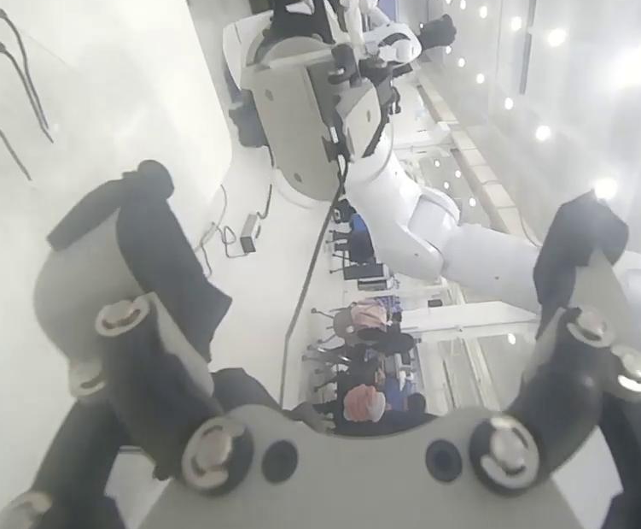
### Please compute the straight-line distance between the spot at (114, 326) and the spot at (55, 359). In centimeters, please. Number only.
29.4

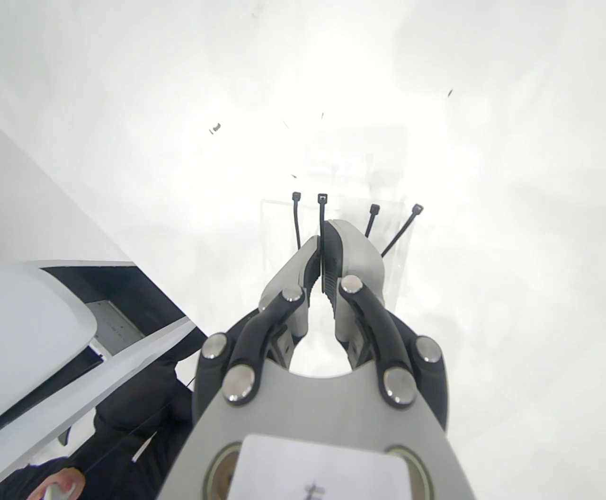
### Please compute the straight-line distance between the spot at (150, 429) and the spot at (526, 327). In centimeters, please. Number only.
107.5

